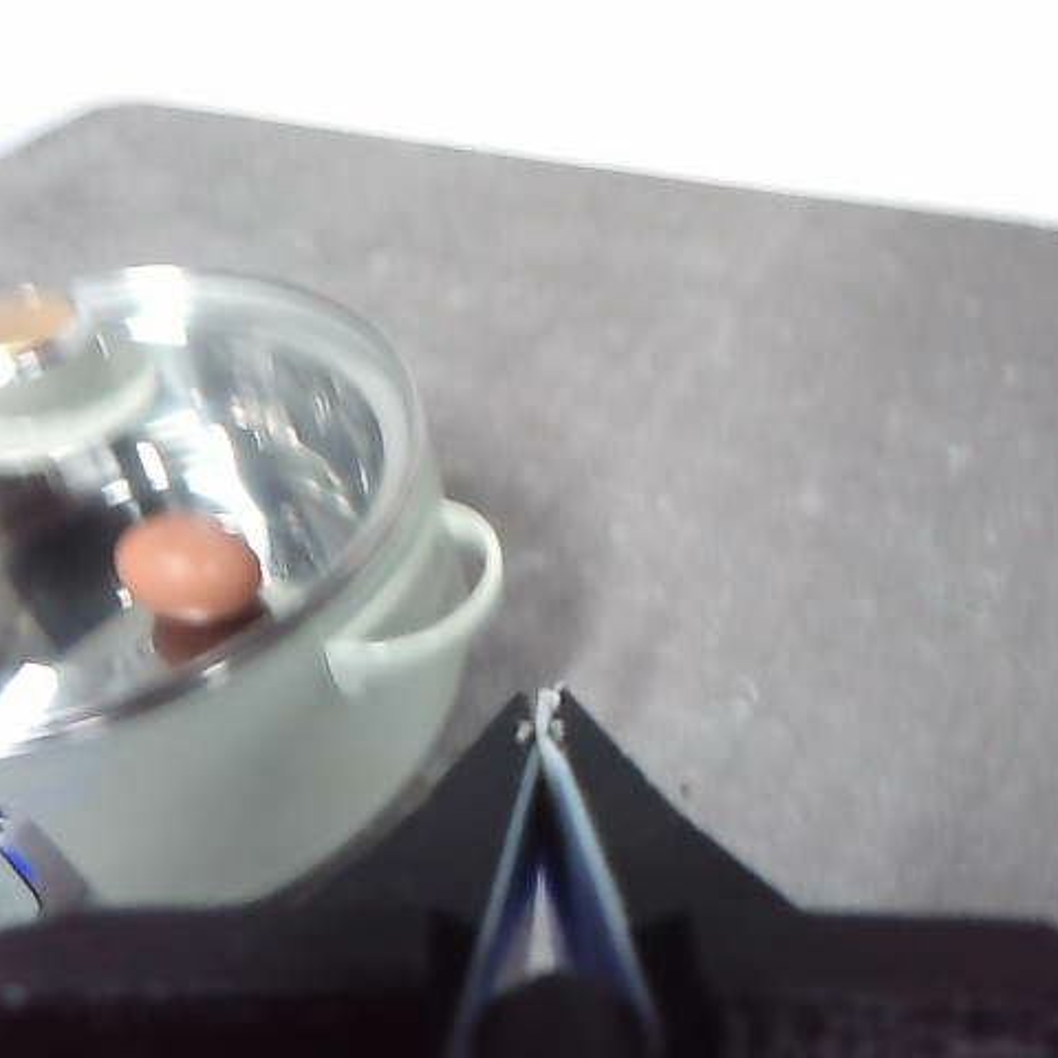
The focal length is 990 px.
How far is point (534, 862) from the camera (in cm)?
11.4
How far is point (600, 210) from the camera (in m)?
0.738
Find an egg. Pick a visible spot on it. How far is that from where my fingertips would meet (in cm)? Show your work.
Where the fingertips would meet: at (541, 717), depth ≈ 13.4 cm
Egg: at (184, 567), depth ≈ 36.1 cm
Forward = object depth − fingertip depth = 36.1 − 13.4 = 22.7 cm
Right of the fingertips ≈ -12.9 cm
Down from the fingertips ≈ -1.1 cm
Straight-line distance = √(forward² + right² + down²) = √(22.7² + (-12.9)² + (-1.1)²) = 26.1 cm
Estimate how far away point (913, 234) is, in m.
0.683
